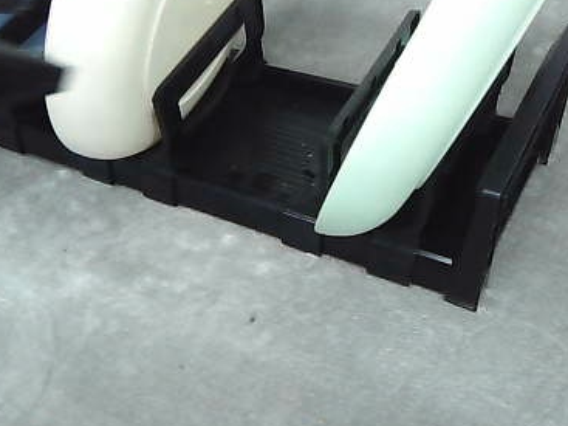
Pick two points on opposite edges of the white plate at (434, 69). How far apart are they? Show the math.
True size ≈ 3.3 cm
Edges: (404, 51), (482, 98)
Size in pixels = sqrt((482 - 404)^2 + (98 - 51)^2) = 91 px
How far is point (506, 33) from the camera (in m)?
0.230
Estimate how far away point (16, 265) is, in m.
0.429
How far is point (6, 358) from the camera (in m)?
0.383
